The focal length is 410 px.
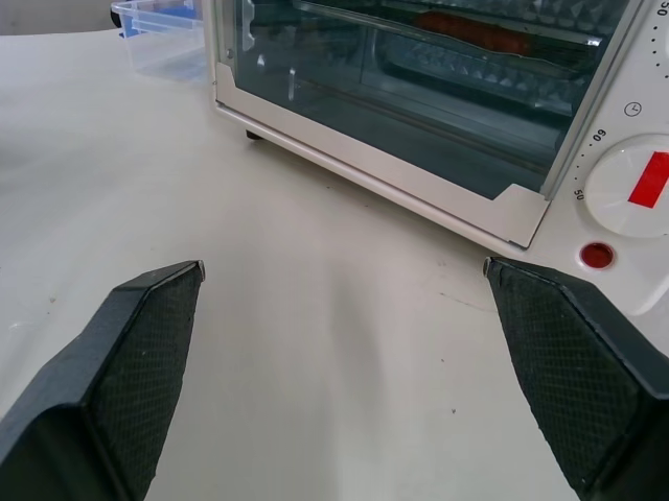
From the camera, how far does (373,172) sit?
0.863 feet

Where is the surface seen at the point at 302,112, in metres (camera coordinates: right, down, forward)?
(-0.019, -0.099, 0.297)

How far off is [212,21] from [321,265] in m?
0.204

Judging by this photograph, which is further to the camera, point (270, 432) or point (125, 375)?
point (270, 432)

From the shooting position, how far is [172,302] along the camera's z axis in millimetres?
82

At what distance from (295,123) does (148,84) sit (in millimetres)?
290

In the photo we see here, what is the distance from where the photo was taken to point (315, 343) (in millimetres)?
202

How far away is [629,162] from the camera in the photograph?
17.3 cm

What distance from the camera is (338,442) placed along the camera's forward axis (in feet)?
0.540

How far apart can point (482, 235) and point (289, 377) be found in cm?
13.1

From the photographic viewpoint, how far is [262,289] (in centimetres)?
22.9

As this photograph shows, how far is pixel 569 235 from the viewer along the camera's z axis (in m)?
0.204

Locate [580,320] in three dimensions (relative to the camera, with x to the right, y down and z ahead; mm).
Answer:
(42, 12, 68)

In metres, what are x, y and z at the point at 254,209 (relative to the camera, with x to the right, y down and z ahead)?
(-0.053, -0.029, 0.294)

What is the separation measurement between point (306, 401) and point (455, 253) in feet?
0.464

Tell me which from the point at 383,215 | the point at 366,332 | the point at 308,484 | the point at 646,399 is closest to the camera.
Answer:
the point at 646,399

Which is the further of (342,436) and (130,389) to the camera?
(342,436)

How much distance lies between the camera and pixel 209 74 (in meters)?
0.325

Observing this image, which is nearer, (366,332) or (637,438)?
(637,438)

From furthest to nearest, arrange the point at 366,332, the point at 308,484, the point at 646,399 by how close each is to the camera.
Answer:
the point at 366,332
the point at 308,484
the point at 646,399

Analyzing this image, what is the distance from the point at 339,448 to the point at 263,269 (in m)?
0.112

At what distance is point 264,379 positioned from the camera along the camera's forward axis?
0.184 metres

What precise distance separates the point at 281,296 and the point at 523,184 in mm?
141
